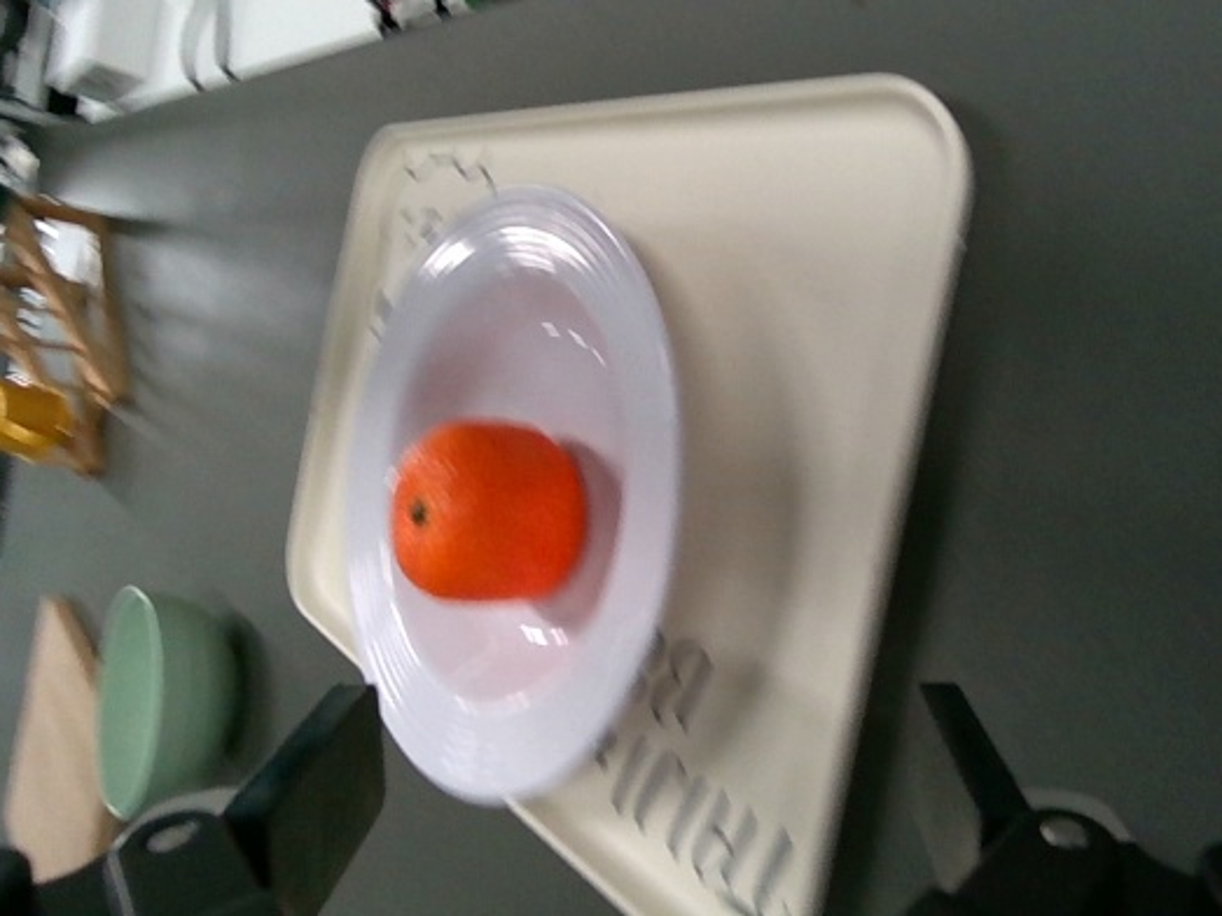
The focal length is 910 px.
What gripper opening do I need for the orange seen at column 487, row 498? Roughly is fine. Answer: ~7 centimetres
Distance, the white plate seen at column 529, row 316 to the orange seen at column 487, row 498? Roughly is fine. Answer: ~10 centimetres
